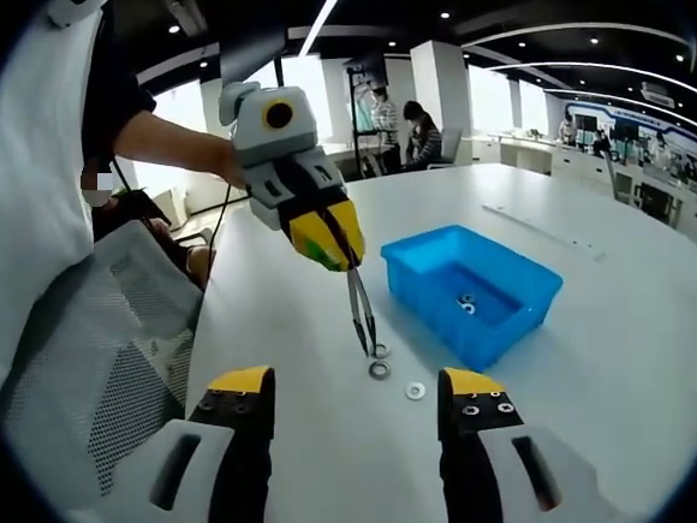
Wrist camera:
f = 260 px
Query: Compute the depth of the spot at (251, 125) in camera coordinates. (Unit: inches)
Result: 6.9 in
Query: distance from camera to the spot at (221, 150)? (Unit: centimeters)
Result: 24.1 cm
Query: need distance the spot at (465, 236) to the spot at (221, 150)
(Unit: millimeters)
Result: 312 mm
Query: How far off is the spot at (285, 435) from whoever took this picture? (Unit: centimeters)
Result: 15.2 cm
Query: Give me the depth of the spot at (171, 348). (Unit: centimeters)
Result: 23.7 cm
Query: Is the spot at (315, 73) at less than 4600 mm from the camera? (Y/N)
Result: Y
